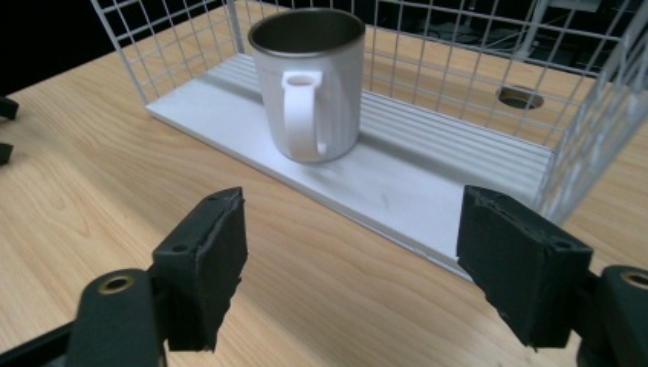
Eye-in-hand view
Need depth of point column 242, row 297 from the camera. 22.8 centimetres
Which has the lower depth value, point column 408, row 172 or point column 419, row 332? point column 419, row 332
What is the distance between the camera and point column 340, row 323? 21.3 centimetres
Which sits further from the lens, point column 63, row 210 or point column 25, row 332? point column 63, row 210
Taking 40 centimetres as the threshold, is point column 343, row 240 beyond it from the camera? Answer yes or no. no
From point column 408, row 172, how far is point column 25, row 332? 29.8 centimetres
